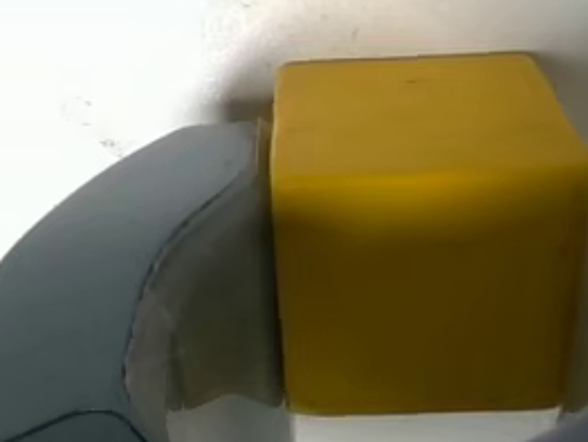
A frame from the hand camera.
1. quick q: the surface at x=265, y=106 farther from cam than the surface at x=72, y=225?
Yes
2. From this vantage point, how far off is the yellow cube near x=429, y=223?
11 cm
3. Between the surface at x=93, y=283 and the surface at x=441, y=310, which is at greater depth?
The surface at x=441, y=310
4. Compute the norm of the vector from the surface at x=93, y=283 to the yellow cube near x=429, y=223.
4 cm
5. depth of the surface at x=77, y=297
9 cm
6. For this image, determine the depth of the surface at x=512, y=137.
11 cm
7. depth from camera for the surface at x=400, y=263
11 cm
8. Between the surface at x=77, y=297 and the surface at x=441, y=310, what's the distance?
5 cm
